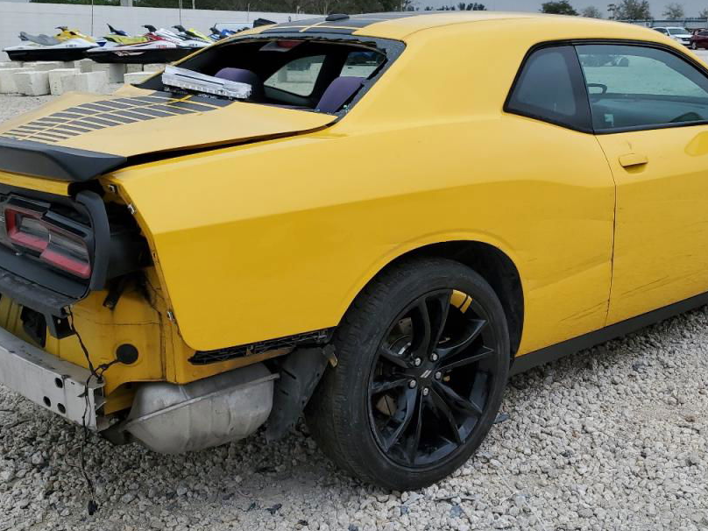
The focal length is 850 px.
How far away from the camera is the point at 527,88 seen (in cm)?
313

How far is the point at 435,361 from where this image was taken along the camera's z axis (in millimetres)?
2870

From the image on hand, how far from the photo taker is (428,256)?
282cm

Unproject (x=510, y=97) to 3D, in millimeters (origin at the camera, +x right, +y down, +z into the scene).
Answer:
(567, -609, 3057)

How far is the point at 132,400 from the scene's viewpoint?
2.58m

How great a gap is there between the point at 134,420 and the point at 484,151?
140 cm

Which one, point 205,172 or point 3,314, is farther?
point 3,314

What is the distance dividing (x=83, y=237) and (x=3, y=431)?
144 centimetres

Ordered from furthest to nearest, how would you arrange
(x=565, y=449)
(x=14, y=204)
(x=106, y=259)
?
(x=565, y=449), (x=14, y=204), (x=106, y=259)

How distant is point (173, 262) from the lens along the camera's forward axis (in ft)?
7.28

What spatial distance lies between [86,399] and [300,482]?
35.2 inches

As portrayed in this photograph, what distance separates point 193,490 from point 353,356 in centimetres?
85

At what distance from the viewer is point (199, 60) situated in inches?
153

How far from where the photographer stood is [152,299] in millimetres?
2471

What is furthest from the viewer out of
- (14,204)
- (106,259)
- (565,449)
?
(565,449)

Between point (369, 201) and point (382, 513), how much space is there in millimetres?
1055

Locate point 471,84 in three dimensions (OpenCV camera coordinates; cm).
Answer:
(41, -64, 297)

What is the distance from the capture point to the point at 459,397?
2.98 m

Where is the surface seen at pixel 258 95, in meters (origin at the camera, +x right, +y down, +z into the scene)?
(-0.38, -0.68, 3.43)

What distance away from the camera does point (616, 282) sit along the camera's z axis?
3384 millimetres

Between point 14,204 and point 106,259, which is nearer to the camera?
point 106,259

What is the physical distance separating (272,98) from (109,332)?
132cm

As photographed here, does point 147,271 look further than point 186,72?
No
